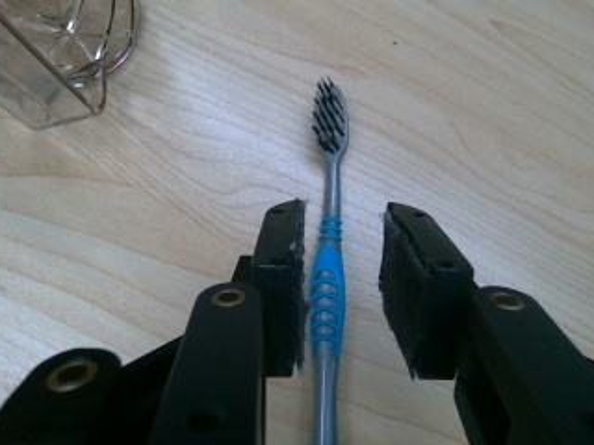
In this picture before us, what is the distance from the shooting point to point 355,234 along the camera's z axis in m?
0.159

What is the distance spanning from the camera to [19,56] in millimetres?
106

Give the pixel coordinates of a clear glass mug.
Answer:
(39,56)

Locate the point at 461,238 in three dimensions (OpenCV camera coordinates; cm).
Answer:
(6.7, 0.6, 16.1)

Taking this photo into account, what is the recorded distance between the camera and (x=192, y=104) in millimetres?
169

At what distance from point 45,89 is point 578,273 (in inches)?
7.99

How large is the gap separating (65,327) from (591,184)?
0.218 m

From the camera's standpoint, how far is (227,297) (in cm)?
7.3

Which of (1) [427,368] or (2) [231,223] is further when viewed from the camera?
(2) [231,223]

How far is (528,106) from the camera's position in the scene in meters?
0.180

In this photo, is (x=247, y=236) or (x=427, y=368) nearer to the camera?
(x=427, y=368)

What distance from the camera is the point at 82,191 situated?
156mm

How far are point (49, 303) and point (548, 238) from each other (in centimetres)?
19.4

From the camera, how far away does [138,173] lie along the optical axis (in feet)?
0.524

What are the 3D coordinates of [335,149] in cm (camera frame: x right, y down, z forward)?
(1.5, -2.9, 16.0)

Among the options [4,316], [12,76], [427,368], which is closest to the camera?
[427,368]

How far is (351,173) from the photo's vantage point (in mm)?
165

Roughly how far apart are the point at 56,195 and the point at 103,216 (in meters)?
0.020
